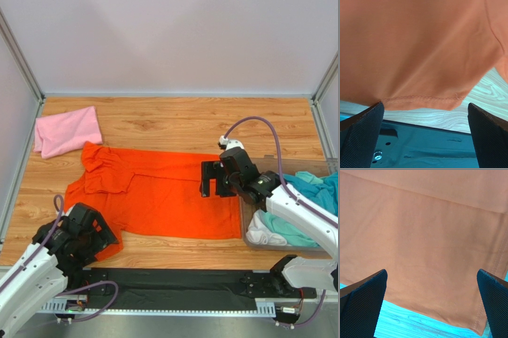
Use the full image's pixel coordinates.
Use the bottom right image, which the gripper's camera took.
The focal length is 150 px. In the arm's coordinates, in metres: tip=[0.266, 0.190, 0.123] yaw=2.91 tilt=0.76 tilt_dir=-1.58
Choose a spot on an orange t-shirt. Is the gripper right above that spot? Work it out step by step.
Orange t-shirt: pixel (419, 250)
Spot straight below the gripper: (447, 254)
Offset right in the picture ≈ -0.049 m
Offset up in the picture ≈ 0.007 m
Picture right, in the arm's axes = (cos(yaw), sin(yaw)) = (cos(2.91), sin(2.91)) = (-0.973, 0.230)
Picture up, in the arm's axes = (-sin(yaw), cos(yaw)) = (-0.230, -0.973)
Move = offset right * picture right + offset up * picture up = -0.049 * (-0.973, 0.230) + 0.007 * (-0.230, -0.973) = (0.046, -0.018) m
Target = tip + move = (0.266, 0.190) + (0.046, -0.018) = (0.312, 0.172) m
Length of the move = sqrt(0.046^2 + (-0.018)^2) = 0.049 m
Lined up (within 0.02 m)? 0.049 >= 0.02, so no
